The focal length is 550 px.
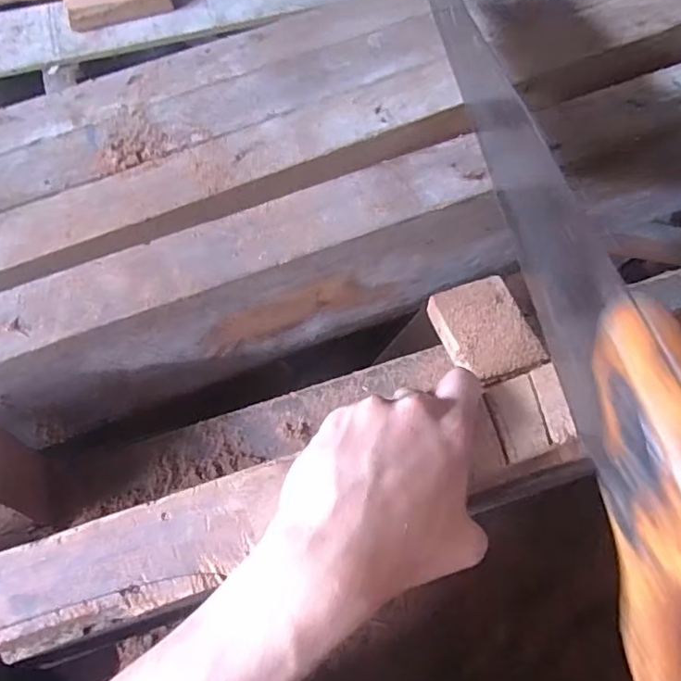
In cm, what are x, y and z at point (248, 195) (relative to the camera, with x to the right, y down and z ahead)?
(-6.4, -10.1, 38.2)

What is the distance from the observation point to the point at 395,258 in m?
0.407

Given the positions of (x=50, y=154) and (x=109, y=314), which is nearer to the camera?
(x=109, y=314)

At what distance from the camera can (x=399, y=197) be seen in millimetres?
379

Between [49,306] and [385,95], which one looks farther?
[385,95]

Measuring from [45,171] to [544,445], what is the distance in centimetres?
38.1

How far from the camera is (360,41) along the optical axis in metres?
0.447

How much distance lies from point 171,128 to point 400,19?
0.689 feet

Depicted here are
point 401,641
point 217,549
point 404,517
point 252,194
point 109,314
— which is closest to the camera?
point 404,517

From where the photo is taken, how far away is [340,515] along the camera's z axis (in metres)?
0.223

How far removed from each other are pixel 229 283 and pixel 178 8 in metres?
0.545

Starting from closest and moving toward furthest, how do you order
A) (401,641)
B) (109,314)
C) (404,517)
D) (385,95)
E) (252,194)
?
(404,517) → (109,314) → (252,194) → (385,95) → (401,641)

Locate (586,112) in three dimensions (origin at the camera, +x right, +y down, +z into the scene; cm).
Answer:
(18.1, -16.9, 41.9)

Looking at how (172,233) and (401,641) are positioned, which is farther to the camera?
(401,641)

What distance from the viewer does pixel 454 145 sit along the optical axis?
39.8 centimetres

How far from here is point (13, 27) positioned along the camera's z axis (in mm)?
700

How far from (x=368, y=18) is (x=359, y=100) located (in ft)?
0.324

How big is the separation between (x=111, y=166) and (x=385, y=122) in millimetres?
201

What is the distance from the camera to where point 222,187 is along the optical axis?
382 mm

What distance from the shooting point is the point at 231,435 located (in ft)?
1.314

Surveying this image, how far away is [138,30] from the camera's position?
68.9 cm

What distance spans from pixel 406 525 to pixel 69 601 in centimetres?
17.4

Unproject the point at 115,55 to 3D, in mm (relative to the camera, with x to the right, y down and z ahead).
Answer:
(-281, -355, 678)
